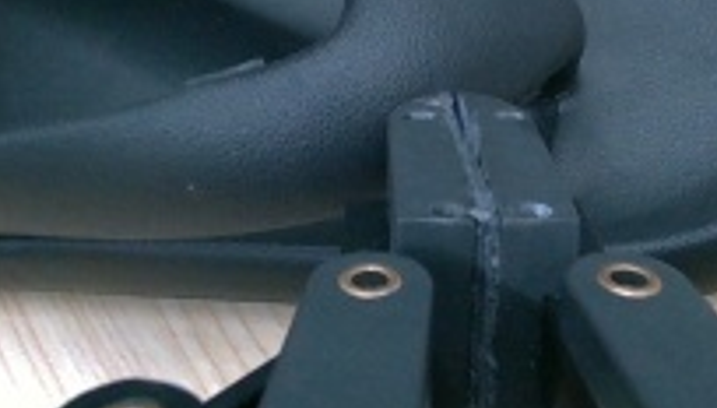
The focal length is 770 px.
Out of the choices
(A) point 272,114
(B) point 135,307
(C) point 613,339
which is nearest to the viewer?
(C) point 613,339

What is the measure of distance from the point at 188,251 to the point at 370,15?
0.175 ft

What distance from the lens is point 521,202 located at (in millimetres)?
81

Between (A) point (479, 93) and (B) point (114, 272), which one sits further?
(B) point (114, 272)

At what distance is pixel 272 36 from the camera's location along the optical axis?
0.549 feet

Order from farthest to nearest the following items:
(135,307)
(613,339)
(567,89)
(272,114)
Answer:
(135,307)
(567,89)
(272,114)
(613,339)

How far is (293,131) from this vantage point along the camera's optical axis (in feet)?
0.356

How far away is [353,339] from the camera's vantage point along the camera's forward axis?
0.220ft

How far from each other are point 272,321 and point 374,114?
0.186 ft

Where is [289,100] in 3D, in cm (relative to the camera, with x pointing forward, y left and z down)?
(11.0, 1.0, -1.5)

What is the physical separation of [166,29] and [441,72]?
0.088 meters

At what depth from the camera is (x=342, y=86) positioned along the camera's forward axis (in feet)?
0.366

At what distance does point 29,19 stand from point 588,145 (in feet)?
0.464

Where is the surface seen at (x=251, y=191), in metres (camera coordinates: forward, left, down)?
(0.111, 0.015, -0.002)

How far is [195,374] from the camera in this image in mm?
152

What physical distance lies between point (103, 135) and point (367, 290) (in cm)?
5.3

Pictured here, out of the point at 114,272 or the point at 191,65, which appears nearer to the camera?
the point at 114,272

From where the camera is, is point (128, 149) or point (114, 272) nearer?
point (128, 149)

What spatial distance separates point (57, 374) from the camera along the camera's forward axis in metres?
0.162

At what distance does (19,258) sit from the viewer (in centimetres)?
15.3

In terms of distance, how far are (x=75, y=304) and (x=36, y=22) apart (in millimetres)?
74

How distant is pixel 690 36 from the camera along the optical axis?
145 millimetres

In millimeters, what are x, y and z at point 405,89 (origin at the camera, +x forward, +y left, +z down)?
(113, -7, -17)
